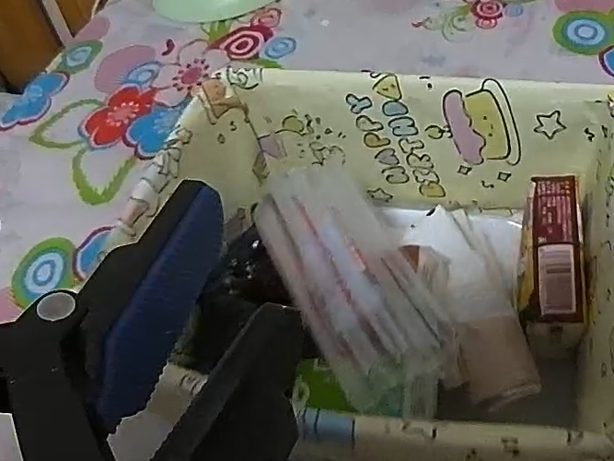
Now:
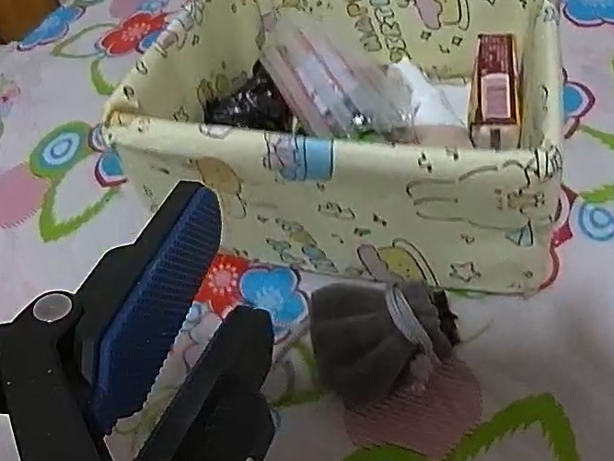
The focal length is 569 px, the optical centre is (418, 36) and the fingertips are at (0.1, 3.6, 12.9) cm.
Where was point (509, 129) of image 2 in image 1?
[574, 328]
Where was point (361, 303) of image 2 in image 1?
out of view
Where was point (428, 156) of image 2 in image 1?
[479, 448]
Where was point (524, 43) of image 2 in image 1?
[590, 192]
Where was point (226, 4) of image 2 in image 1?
[210, 138]
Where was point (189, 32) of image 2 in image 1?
[167, 176]
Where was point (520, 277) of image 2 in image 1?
out of view
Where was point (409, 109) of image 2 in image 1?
[446, 314]
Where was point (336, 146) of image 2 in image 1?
[358, 423]
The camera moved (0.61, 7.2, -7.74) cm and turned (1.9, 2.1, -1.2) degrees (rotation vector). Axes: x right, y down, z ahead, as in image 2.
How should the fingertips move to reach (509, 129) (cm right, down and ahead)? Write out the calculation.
Same point in image 1: (574, 328)
Lens distortion: too large to triangulate
Estimated depth: about 26.2 cm
Right of the camera = (x - centre x) * depth / focal length = (509 - 418) * 26.2 / 569 = 4.2 cm
Down from the camera = (y - centre y) * depth / focal length = (129 - 36) * 26.2 / 569 = 4.3 cm
From the fingertips = (right, down, depth) - fingertips = (4.2, 4.3, 26.2) - (0.1, 3.6, 12.9) = (4.1, 0.7, 13.3) cm
Would closing now pinch that exact spot? no
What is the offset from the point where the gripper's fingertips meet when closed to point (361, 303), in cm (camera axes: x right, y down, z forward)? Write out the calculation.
Same point in image 1: out of view, so can't triangulate
Estimated depth: about 21.1 cm
Right of the camera: about -2.3 cm
Down from the camera: about 10.8 cm
From the fingertips = (right, down, depth) - fingertips = (-2.3, 10.8, 21.1) - (0.1, 3.6, 12.9) = (-2.4, 7.2, 8.2) cm
Would closing now pinch that exact spot? no
